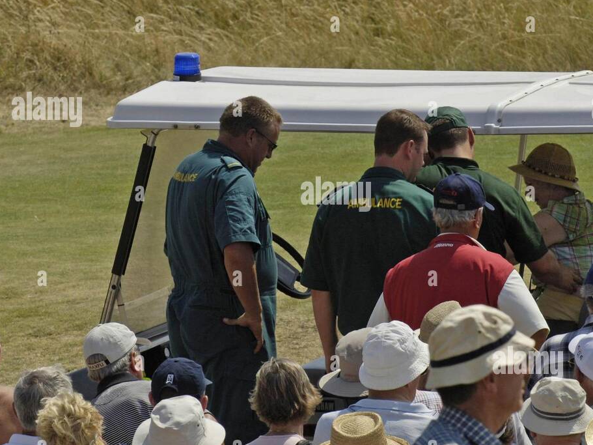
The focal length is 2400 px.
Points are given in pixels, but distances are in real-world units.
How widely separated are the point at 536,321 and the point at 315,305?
2.00 meters

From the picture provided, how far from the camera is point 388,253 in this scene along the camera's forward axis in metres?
10.6

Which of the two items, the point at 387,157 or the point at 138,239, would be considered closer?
the point at 387,157

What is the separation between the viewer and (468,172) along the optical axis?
10.6m

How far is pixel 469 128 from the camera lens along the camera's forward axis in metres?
10.8

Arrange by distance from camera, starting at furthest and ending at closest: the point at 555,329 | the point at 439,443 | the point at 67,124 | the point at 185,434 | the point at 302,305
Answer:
the point at 67,124
the point at 302,305
the point at 555,329
the point at 185,434
the point at 439,443

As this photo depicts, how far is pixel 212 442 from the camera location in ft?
26.0

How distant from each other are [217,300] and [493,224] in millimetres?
1439

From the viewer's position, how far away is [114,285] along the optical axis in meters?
12.5

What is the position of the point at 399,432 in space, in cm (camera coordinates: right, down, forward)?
(35, 70, 806)

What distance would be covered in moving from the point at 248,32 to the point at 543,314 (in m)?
34.6

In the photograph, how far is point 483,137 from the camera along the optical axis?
117ft

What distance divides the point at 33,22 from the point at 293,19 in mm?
4965

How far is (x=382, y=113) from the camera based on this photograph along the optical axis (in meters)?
11.0

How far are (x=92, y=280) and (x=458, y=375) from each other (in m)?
18.0

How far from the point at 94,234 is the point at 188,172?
1681 centimetres

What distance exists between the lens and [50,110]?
43.5 m

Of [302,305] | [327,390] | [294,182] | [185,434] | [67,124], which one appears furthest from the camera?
[67,124]

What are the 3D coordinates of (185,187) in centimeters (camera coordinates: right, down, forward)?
(-51, -16, 1114)

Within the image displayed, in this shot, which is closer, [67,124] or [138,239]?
[138,239]

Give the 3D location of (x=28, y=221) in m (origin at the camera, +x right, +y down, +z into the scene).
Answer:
(-3.27, -0.02, 29.39)

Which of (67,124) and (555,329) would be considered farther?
(67,124)

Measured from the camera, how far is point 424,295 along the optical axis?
31.3 feet
